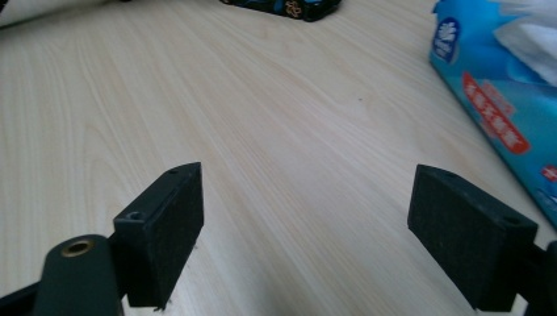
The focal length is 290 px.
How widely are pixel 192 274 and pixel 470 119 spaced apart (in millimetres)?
189

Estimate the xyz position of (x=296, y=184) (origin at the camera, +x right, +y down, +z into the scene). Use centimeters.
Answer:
(1.0, 1.6, 16.5)

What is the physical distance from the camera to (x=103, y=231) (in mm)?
157

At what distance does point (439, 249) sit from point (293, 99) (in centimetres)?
15.0

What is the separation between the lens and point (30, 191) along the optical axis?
7.08 inches

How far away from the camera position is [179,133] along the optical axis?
200 millimetres

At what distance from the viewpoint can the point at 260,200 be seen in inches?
6.31

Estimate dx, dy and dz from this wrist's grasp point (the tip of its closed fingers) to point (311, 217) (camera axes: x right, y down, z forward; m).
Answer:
(0.009, 0.025, 0.039)

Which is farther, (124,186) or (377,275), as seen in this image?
(124,186)

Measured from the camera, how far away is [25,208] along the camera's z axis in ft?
0.563

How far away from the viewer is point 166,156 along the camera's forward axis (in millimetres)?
188

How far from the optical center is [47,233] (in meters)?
0.160

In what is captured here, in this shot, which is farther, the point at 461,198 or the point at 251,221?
the point at 251,221

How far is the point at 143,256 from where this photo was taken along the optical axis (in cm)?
6.3

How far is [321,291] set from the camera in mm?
128

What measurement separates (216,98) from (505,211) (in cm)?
19.3

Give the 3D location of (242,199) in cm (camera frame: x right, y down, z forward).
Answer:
(-2.0, 2.3, 16.2)

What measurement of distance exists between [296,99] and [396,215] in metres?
0.108

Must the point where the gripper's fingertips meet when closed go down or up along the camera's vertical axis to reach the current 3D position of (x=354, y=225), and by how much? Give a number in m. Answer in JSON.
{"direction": "down", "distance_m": 0.028}

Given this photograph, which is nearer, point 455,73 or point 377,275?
point 377,275

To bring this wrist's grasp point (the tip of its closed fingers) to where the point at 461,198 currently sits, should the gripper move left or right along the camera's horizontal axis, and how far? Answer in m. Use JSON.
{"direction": "right", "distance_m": 0.039}

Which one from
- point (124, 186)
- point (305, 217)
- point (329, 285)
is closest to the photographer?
point (329, 285)

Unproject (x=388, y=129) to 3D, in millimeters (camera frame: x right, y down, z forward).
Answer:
(71, -18, 184)

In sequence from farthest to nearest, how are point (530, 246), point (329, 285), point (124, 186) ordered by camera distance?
point (124, 186)
point (329, 285)
point (530, 246)

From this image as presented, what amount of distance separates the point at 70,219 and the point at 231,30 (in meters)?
0.215

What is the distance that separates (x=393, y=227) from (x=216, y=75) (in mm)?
179

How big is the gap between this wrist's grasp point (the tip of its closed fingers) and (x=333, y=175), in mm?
59
